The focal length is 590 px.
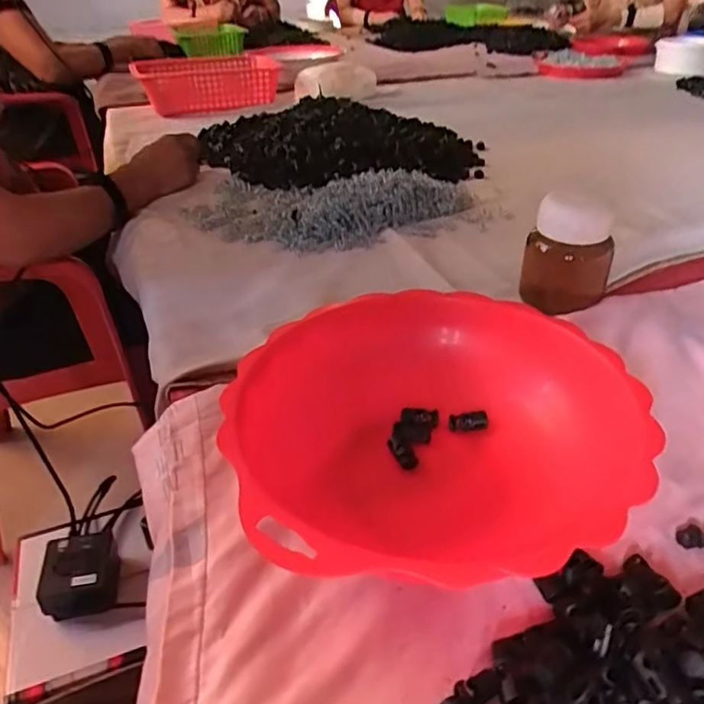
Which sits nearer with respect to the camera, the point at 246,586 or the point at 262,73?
the point at 246,586

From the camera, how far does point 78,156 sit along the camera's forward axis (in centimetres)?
162.8

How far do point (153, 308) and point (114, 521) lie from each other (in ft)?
1.111

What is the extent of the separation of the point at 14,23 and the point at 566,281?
4.130 feet

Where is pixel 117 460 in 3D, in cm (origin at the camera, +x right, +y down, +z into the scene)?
(-43.1, 19.9, 109.5)

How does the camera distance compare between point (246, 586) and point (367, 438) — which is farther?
point (367, 438)

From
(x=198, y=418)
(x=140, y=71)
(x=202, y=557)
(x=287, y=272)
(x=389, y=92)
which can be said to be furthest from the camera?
(x=389, y=92)

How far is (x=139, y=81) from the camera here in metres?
1.107

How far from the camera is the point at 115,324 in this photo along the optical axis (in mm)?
808

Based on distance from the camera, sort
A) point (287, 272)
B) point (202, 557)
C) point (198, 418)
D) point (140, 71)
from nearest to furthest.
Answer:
1. point (202, 557)
2. point (198, 418)
3. point (287, 272)
4. point (140, 71)

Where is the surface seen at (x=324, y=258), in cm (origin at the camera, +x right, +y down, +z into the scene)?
(-3.1, -10.4, 65.8)

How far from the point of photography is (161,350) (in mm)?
555

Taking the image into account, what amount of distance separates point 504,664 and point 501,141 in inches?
34.62

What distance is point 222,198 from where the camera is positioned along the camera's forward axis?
2.610ft

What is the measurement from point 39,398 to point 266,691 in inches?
26.73

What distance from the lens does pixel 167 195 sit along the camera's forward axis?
31.54 inches

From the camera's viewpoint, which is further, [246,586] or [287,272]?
[287,272]

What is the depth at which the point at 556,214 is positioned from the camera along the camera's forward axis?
51.5cm

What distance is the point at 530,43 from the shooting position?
6.632 ft

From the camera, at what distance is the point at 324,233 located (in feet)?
2.243

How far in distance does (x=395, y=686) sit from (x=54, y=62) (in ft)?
4.871

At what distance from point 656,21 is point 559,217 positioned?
77.80 inches

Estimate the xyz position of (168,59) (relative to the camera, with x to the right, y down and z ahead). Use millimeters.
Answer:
(-378, -602, 1225)
